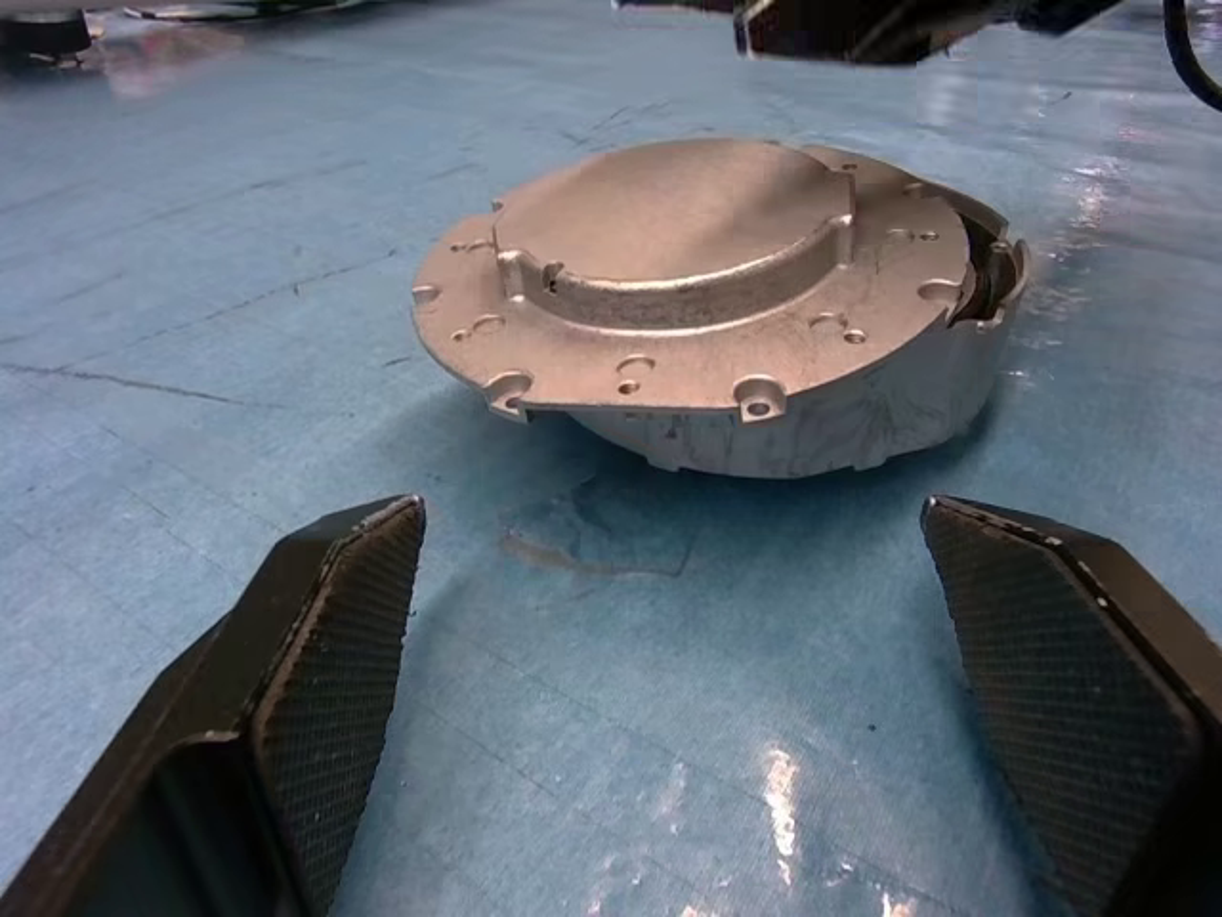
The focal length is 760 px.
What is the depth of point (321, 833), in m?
0.070
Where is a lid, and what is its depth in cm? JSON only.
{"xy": [669, 268], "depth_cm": 11.3}
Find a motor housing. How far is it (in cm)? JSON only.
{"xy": [841, 409], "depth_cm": 11.1}
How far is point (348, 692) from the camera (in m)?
0.078
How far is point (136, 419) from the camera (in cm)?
15.8
